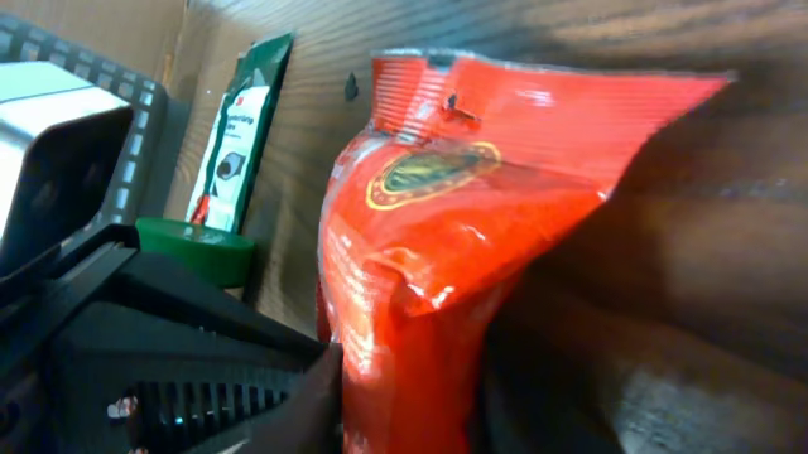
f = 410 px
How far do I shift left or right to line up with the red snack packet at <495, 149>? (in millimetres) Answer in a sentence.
The side offset from the fingertips to the red snack packet at <495, 149> works out to 21mm right.
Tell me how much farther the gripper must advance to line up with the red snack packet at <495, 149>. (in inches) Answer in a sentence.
The remaining forward travel before the fingers are even with the red snack packet at <495, 149> is 0.7in.
